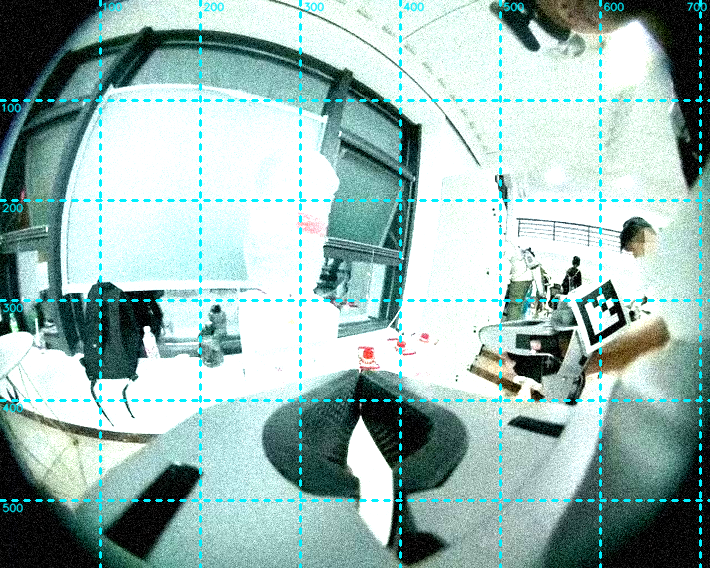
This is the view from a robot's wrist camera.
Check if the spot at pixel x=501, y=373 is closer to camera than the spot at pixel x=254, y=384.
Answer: Nope
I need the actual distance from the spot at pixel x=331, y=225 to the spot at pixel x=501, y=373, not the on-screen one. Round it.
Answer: 7 feet
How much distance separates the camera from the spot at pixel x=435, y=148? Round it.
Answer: 4 feet
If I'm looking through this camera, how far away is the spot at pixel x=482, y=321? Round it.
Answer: 4 feet
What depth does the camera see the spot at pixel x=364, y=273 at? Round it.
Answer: 5 feet
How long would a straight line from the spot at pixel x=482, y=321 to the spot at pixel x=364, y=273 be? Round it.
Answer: 4 feet
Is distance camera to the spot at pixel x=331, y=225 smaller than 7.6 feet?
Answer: Yep
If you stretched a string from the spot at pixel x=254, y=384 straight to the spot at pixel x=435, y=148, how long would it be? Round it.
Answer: 7 feet
